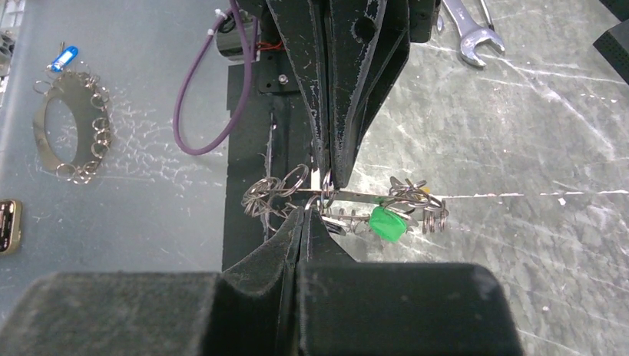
What's the distance to the spot at pixel <436, 255> from the camera position?
approximately 35.4 centimetres

Checking: how far is the spot at pixel <285, 136> from my camera right now?
approximately 41.6 centimetres

Which is farther away in this picture, the spot at pixel <620, 96> or the spot at pixel <41, 28>?
the spot at pixel <41, 28>

What is the distance between the spot at pixel <436, 255> and the spot at pixel <285, 136>, measured point to point?
approximately 22.3 centimetres

The spot at pixel <540, 303> is how far from the camera?
approximately 32.7 centimetres

